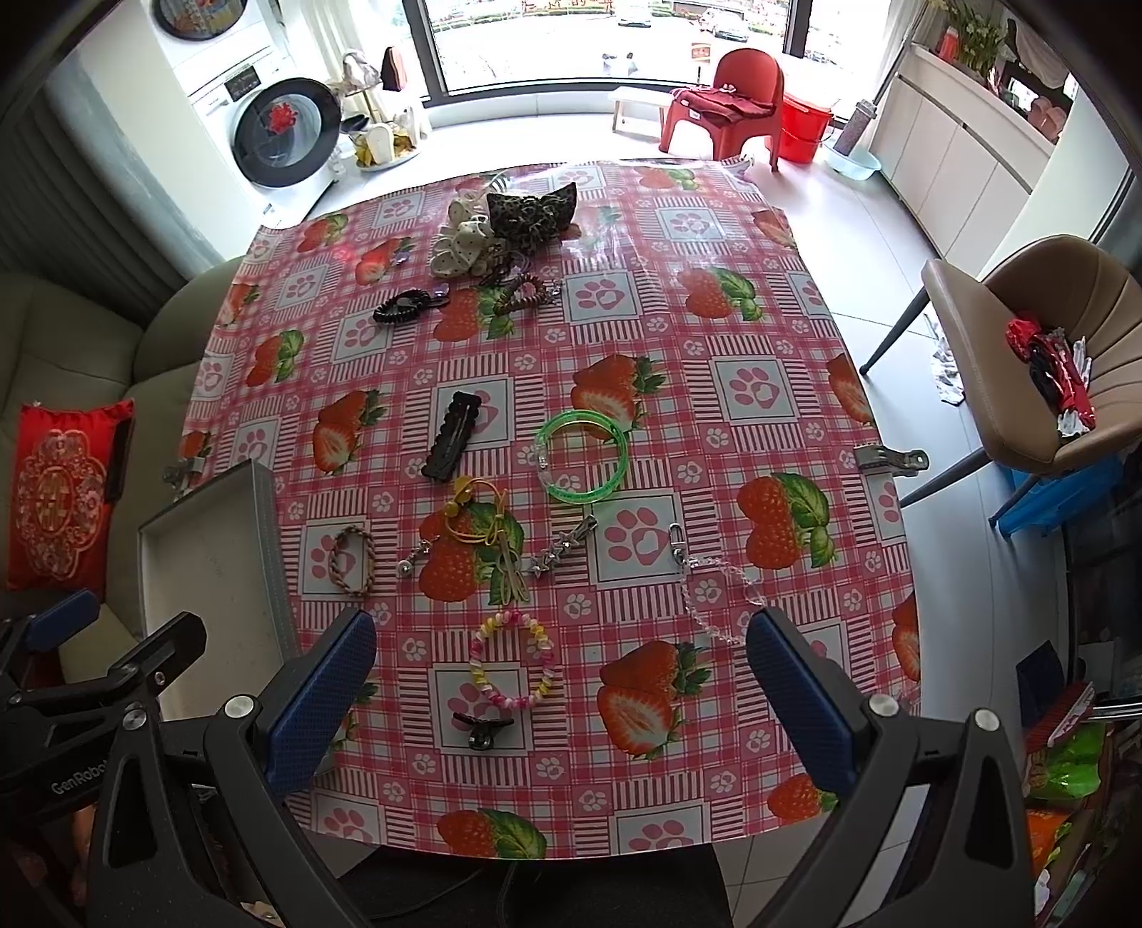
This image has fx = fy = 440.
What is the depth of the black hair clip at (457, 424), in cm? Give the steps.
Physical span ≈ 8.0 cm
Edge pixels: (434, 479), (470, 394)
Span in the image = √((470 - 434)² + (479 - 394)²) = 92 px
Distance from the camera = focal length × physical span / span in the image = 440 × 8.0 / 92 = 38.3 cm
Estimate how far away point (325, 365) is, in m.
0.418
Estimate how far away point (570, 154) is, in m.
1.429
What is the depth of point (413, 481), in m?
0.362
